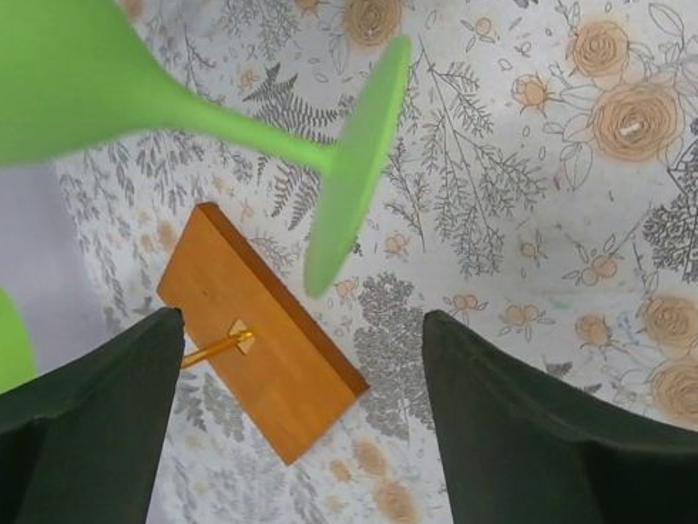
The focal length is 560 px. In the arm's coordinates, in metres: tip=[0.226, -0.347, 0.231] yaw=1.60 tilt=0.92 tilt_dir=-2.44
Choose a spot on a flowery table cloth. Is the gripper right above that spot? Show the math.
Flowery table cloth: pixel (571, 195)
Spot straight below the gripper: (546, 222)
Gap right in the picture ≈ 0.013 m
Gap up in the picture ≈ 0.016 m
Picture right, in the arm's axes = (cos(yaw), sin(yaw)) = (cos(1.60), sin(1.60)) = (-0.029, 1.000)
Picture up, in the arm's axes = (-sin(yaw), cos(yaw)) = (-1.000, -0.029)
Move = gap right × picture right + gap up × picture up = 0.013 × (-0.029, 1.000) + 0.016 × (-1.000, -0.029) = (-0.016, 0.013) m
Goal = tip + move = (0.226, -0.347) + (-0.016, 0.013) = (0.210, -0.334) m
Length of the move = √((-0.016)² + 0.013²) = 0.021 m
Lined up (within 0.02 m)? 0.021 ≥ 0.02, so no
